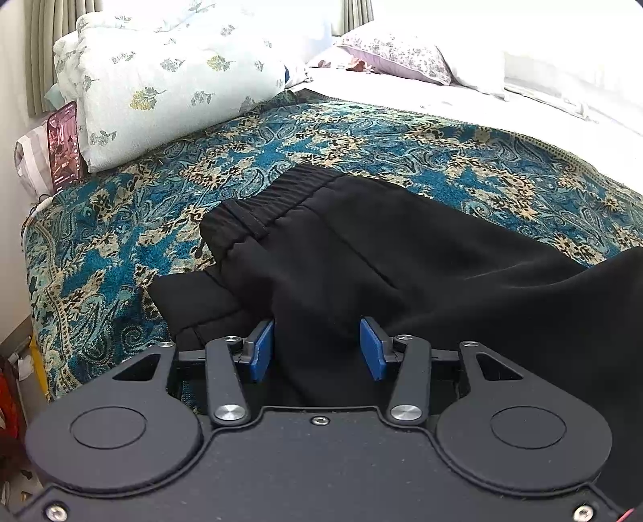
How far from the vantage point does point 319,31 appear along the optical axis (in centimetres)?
127.7

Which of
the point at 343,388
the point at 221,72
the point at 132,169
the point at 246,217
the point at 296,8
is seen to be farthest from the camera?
the point at 296,8

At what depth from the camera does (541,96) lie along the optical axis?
2.571 ft

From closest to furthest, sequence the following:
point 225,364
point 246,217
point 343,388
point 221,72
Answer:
point 225,364 < point 343,388 < point 246,217 < point 221,72

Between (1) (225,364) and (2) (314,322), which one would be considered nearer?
(1) (225,364)

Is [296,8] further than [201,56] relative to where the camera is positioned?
Yes

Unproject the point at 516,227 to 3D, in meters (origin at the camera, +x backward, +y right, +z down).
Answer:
(-0.227, 0.176, -0.024)

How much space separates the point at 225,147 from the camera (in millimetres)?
412

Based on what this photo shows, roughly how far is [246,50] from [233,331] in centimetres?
56.8

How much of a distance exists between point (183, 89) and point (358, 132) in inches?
11.44

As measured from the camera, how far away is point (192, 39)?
1.393 feet

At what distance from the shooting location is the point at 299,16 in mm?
1178

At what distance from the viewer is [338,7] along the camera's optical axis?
117.6 centimetres

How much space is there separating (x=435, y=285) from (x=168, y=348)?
0.475 ft

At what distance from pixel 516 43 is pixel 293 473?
1672mm

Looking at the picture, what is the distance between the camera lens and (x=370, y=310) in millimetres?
159

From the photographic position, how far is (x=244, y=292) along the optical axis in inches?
6.43

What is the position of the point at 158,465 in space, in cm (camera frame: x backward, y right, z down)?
(-3.9, -3.0, 3.9)

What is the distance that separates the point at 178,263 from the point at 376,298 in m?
0.159

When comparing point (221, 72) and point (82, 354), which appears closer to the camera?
point (82, 354)

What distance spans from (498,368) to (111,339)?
0.218 meters

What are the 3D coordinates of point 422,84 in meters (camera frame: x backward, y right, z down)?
(-0.741, 0.303, -0.495)

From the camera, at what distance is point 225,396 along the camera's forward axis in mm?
65
